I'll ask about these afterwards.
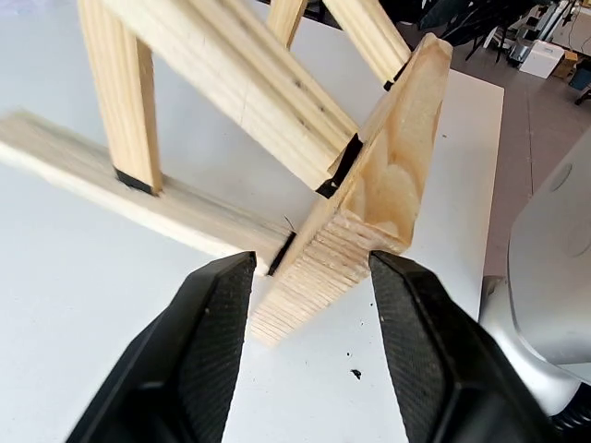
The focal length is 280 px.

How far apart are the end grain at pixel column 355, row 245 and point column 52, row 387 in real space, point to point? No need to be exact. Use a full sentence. The real-world distance between the end grain at pixel column 355, row 245 and point column 52, row 387 is approximately 185mm.
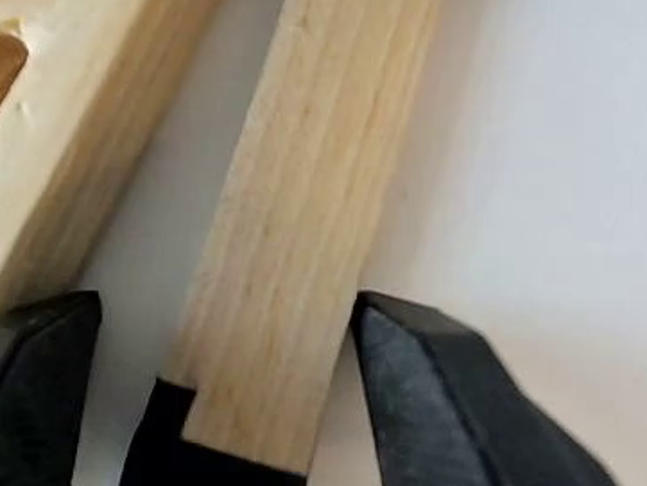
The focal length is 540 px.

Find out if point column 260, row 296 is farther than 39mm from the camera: yes
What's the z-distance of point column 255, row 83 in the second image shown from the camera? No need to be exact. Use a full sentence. Point column 255, row 83 in the second image shown appears at a camera distance of 112mm.
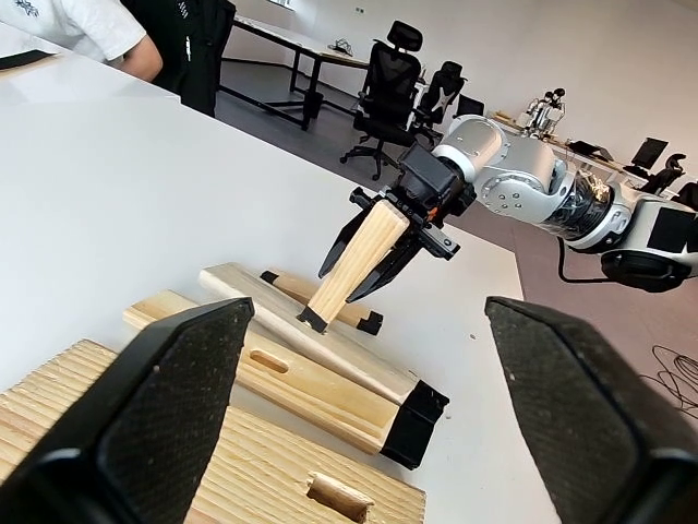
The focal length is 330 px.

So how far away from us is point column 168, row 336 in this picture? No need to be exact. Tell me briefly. Measured from the camera, point column 168, row 336 is 64mm away.
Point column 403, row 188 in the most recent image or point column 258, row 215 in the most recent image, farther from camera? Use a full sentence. Ranking point column 403, row 188 in the most recent image and point column 258, row 215 in the most recent image by depth, the farther comes out as point column 258, row 215 in the most recent image.
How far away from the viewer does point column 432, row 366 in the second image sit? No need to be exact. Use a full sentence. The range from the camera to point column 432, row 366 in the second image is 69mm.
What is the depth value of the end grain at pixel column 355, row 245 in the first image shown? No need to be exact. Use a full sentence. Looking through the camera, the end grain at pixel column 355, row 245 in the first image shown is about 97mm away.
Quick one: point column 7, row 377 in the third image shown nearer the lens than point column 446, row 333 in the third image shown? yes
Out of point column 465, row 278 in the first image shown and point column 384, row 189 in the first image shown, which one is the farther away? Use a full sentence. Between point column 465, row 278 in the first image shown and point column 384, row 189 in the first image shown, the greater distance from the camera belongs to point column 465, row 278 in the first image shown.
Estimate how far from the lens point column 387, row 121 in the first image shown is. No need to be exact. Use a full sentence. The z-distance from the camera to point column 387, row 121 in the first image shown is 116mm.
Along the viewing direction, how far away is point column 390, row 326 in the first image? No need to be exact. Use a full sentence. The depth of point column 390, row 326 in the first image is 80mm.
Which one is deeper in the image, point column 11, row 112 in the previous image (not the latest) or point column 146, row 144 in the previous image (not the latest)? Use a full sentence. Measured from the camera, the farther of point column 146, row 144 in the previous image (not the latest) and point column 11, row 112 in the previous image (not the latest) is point column 146, row 144 in the previous image (not the latest).
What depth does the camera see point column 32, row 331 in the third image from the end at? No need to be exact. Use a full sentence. Along the camera's viewing axis, point column 32, row 331 in the third image from the end is 169mm out.
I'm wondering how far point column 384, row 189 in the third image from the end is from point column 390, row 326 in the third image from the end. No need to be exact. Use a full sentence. Point column 390, row 326 in the third image from the end and point column 384, row 189 in the third image from the end are 46mm apart.
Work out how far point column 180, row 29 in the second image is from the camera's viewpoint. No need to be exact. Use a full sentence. From the look of it, point column 180, row 29 in the second image is 101mm from the camera.
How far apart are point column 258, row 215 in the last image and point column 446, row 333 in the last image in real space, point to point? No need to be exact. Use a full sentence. In the real scene, point column 258, row 215 in the last image and point column 446, row 333 in the last image are separated by 278mm, point to point.
